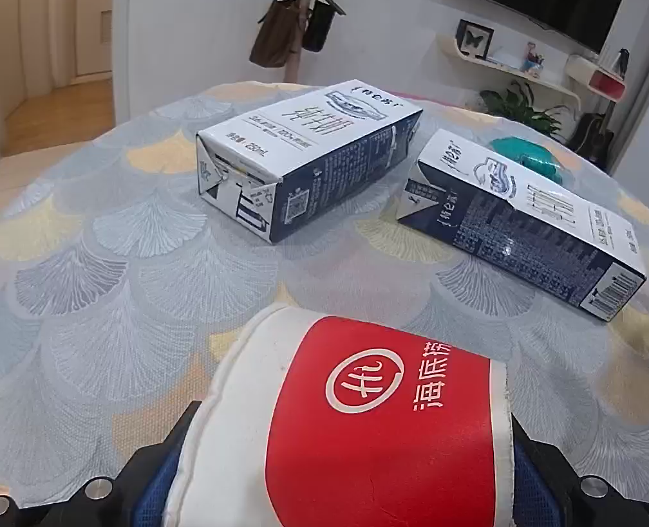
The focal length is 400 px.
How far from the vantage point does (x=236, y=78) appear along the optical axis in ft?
4.965

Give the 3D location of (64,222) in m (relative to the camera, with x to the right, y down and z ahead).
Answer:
(-0.133, -0.024, 0.171)

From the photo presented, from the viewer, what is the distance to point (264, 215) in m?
0.169

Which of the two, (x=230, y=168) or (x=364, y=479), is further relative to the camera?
(x=230, y=168)

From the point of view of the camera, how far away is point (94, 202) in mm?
184

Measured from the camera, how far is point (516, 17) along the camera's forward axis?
60.58 inches

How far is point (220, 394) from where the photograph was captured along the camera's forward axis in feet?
0.304

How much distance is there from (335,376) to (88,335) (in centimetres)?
10.0

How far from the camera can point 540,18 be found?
149.5 centimetres

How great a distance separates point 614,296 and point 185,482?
0.205m

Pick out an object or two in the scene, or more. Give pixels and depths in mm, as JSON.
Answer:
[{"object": "crumpled teal wrapper", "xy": [526, 153], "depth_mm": 256}, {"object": "round table", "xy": [92, 291], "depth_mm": 145}]

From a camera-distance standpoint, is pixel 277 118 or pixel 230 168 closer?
pixel 230 168

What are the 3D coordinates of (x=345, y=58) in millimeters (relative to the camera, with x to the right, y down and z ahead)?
(77, -892, 1564)

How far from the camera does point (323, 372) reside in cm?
9.4

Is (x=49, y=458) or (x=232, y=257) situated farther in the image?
(x=232, y=257)

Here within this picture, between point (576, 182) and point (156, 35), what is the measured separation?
159.3cm

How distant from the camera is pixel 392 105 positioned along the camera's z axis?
8.91 inches

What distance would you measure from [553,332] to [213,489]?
164 mm
